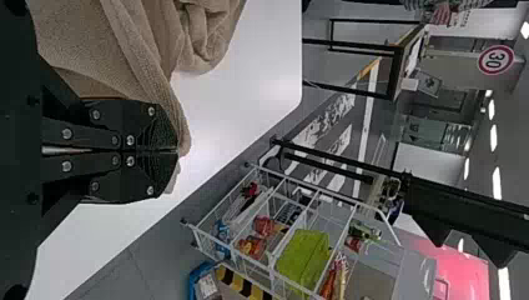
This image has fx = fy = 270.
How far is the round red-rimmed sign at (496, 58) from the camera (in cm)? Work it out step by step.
Physical size ≈ 48.1 cm
Endpoints: (496, 45), (496, 74)
Apparent size = 74 − 45 = 29 px
Depth = focal length × physical size ÷ apparent size = 270 × 48.1 ÷ 29 = 447.8 cm
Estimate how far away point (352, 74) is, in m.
3.92
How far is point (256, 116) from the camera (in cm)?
71.7
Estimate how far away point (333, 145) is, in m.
4.07
